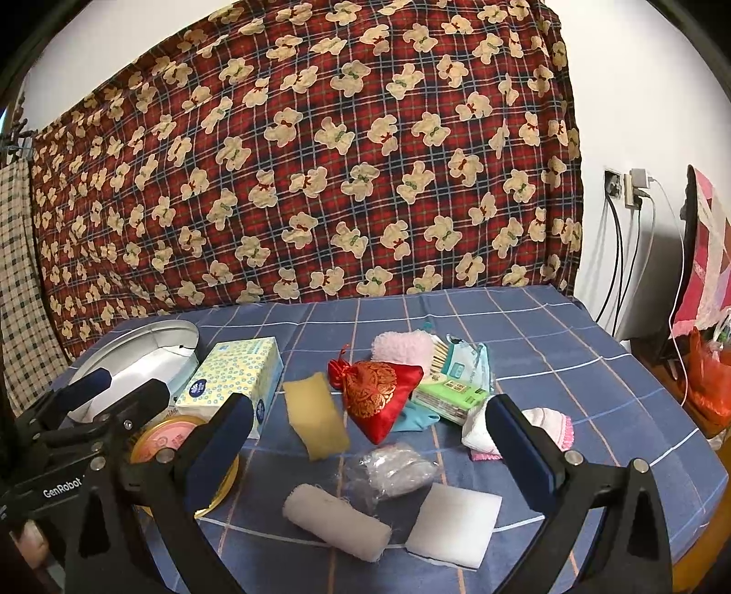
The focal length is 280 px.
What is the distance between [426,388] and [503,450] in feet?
0.594

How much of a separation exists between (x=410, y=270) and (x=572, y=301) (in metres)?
0.381

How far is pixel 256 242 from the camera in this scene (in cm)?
51.3

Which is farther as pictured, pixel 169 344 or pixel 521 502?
pixel 169 344

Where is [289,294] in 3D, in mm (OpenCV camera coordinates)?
(-169, -42, 581)

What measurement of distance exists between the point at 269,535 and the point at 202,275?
21.33 inches

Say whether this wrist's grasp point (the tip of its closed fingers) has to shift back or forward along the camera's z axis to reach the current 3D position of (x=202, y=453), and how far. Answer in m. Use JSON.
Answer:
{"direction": "back", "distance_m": 0.065}

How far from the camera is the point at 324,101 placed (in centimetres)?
38.7

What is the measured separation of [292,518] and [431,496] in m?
0.103

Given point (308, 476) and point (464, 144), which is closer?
point (308, 476)

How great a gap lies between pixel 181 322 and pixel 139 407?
348mm

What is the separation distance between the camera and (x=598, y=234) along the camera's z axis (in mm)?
505

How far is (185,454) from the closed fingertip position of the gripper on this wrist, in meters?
0.087

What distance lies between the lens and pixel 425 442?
24.2 centimetres

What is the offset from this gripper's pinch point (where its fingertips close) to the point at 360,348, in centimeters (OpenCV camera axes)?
(-1.3, 1.2, 27.4)

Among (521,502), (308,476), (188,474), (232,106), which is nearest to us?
(188,474)

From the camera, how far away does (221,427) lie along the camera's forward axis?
0.259 ft

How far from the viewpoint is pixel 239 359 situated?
0.967 feet

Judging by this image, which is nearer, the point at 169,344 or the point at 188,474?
the point at 188,474

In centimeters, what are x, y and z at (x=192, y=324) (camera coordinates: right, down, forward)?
(-26.9, 1.4, 36.7)

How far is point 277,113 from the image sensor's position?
0.390 metres

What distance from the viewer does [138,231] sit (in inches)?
18.41

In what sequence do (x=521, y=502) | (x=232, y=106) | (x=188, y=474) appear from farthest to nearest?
1. (x=232, y=106)
2. (x=521, y=502)
3. (x=188, y=474)

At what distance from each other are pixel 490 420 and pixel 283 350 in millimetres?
360

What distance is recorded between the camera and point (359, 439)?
0.255 m

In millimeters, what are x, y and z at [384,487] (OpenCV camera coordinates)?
(12, 135, 189)

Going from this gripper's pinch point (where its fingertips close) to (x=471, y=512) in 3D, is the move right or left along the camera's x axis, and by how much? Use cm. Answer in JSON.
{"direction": "right", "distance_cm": 6.8}
